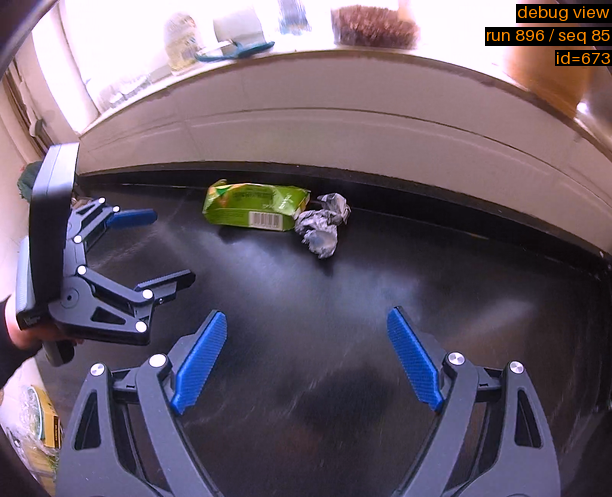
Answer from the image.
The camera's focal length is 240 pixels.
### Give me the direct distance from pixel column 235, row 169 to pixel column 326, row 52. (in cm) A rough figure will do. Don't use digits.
Eighteen centimetres

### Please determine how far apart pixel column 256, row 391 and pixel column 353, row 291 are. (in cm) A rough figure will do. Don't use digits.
Thirteen centimetres

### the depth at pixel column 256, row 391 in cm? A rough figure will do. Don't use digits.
Eighteen centimetres

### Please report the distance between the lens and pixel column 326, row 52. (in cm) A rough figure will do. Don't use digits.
Fourteen centimetres

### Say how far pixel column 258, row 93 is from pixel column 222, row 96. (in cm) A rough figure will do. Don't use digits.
Five centimetres

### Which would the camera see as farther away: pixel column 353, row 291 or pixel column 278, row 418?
Pixel column 353, row 291

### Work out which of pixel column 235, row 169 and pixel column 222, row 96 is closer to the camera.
Pixel column 222, row 96

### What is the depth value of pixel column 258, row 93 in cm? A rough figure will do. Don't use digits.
Nineteen centimetres

